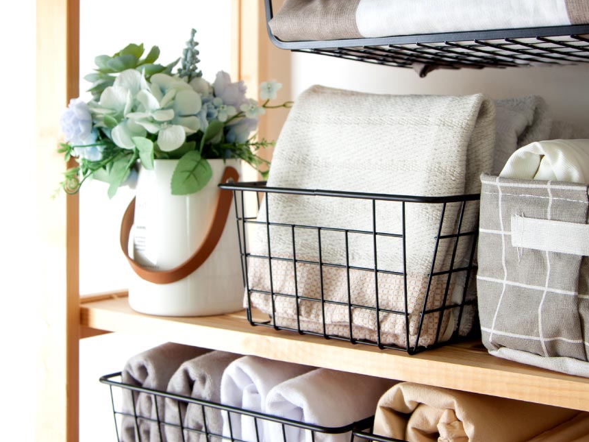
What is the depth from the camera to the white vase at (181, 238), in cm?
102.2
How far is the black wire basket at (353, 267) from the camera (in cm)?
85.7
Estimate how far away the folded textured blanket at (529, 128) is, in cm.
92.7
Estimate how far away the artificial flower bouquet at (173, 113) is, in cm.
100.7
